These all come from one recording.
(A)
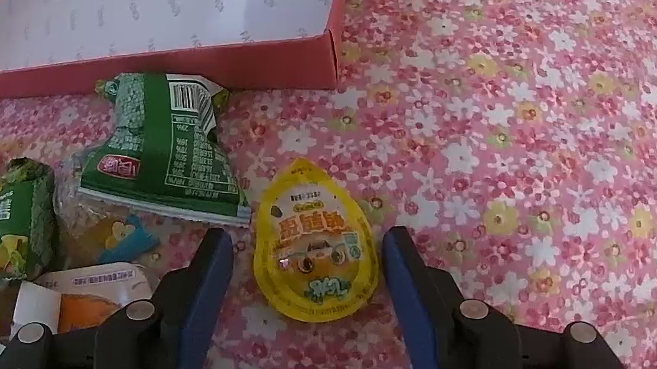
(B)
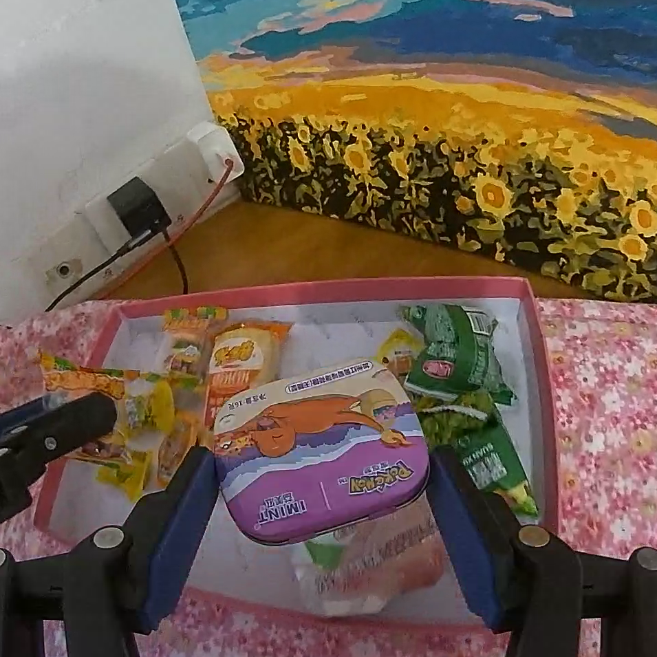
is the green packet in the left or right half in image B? right
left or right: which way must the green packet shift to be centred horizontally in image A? right
